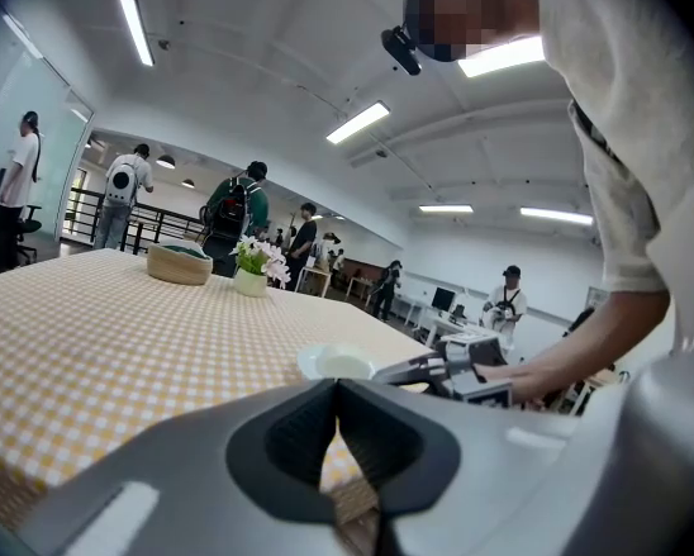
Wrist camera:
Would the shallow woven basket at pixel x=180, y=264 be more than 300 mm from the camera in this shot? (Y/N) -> Y.
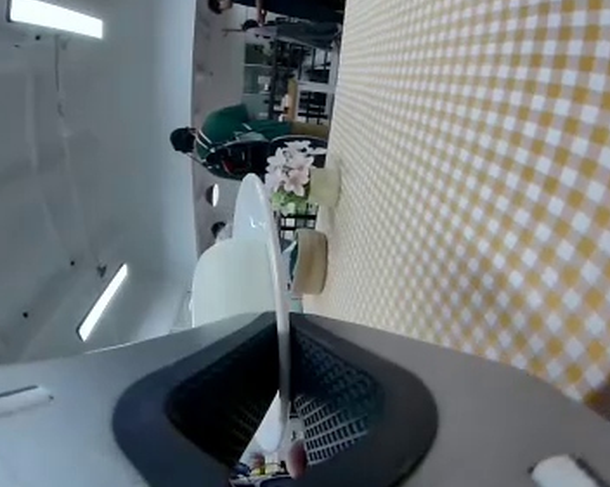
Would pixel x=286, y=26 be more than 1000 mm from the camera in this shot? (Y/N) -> Y.
